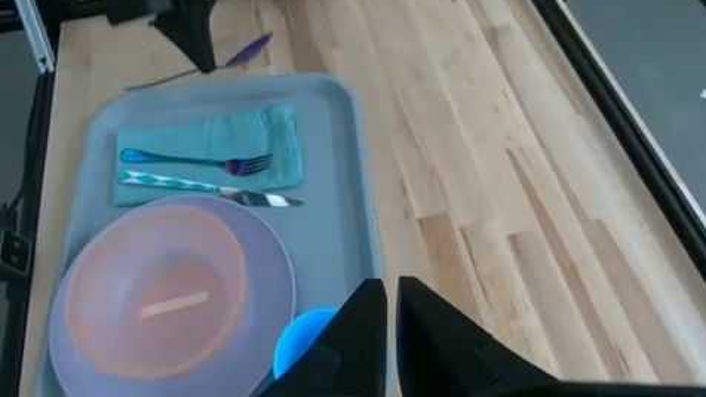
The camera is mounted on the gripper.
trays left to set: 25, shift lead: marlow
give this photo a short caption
robot grippers around a place setting on a tray
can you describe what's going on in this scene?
a grayish-blue tray sits on a light wooden table, holding a teal napkin with a fork and knife, a lavender plate with a pinkish bowl on it, and a bright blue cup. black gripper fingers reach in at the bottom near the cup. at the top left, another black gripper is at a shiny purple spoon.
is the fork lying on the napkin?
yes, it is
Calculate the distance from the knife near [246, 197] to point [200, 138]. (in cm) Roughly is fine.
11 centimeters.
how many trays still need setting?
there are 25 trays left to set.
